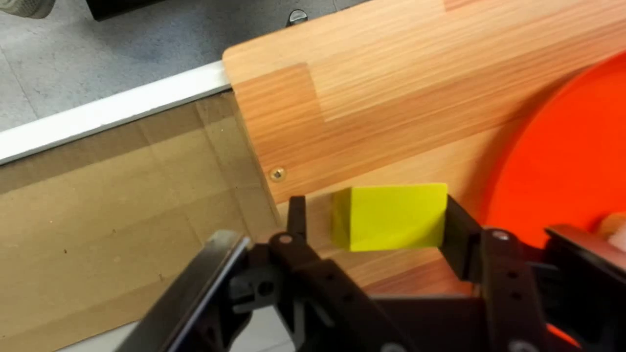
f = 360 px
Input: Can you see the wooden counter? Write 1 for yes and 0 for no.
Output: 1
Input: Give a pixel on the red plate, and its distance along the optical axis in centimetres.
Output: (x=572, y=151), 19.1 cm
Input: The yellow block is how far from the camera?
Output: Around 15.0 cm.
